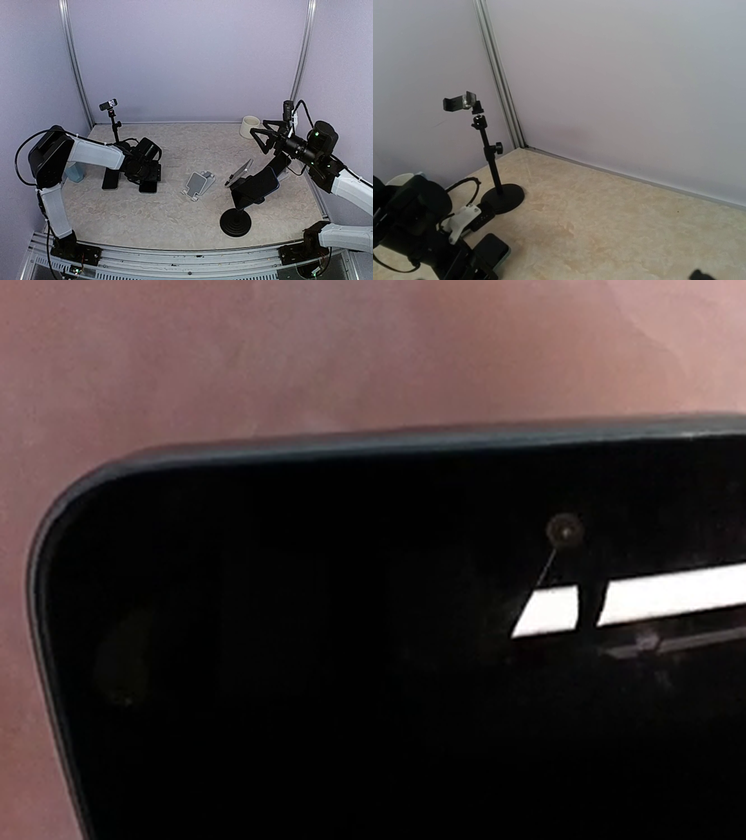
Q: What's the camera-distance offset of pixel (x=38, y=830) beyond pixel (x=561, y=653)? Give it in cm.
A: 5.1
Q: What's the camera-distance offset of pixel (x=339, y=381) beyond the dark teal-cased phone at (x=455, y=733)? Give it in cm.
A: 4.8
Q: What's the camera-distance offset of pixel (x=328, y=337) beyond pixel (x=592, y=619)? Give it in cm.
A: 4.9
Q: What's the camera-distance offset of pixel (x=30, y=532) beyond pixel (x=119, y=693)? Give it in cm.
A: 5.2
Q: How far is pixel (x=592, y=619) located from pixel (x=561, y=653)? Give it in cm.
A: 0.4
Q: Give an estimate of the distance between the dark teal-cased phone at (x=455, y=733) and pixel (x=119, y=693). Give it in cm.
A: 2.7
